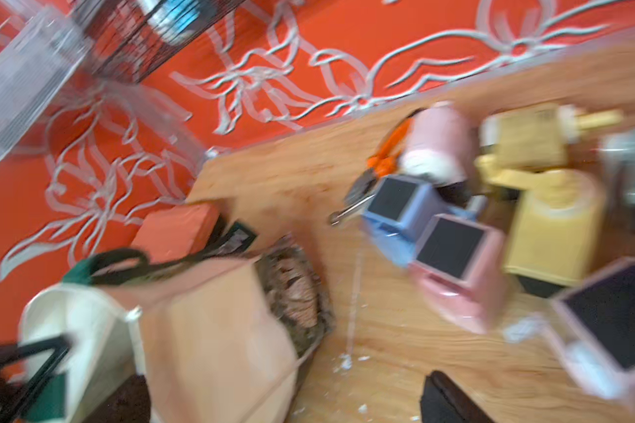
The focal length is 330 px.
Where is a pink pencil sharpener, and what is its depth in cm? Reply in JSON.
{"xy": [456, 274], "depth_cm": 25.3}
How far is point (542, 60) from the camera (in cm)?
41.2
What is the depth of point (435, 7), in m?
0.44
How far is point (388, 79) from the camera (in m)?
0.55
